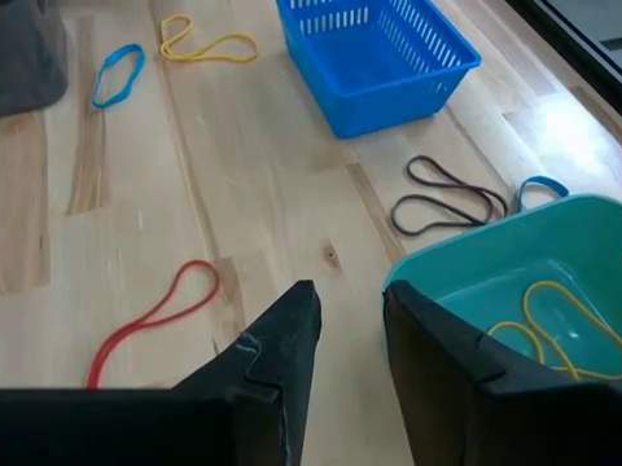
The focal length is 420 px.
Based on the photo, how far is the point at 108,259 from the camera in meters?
0.268

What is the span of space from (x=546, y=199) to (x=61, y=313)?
327 mm

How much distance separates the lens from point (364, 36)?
387 mm

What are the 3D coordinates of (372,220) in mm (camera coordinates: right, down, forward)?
(42, -8, 286)

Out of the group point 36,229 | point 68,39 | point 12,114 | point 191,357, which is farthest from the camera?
point 68,39

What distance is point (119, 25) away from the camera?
1.300ft

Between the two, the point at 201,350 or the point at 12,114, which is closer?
the point at 201,350

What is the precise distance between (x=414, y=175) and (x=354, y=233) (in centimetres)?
6.8

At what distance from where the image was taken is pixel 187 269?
0.265 m

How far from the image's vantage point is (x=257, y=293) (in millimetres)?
258

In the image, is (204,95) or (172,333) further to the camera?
(204,95)

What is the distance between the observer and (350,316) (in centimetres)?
25.1

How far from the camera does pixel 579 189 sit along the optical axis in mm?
302

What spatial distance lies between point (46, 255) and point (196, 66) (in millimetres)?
200

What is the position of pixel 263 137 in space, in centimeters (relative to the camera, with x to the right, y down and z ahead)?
(-3.6, -7.3, 32.5)

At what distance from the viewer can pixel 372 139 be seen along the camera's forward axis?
1.068 ft

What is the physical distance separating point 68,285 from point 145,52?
22.6cm
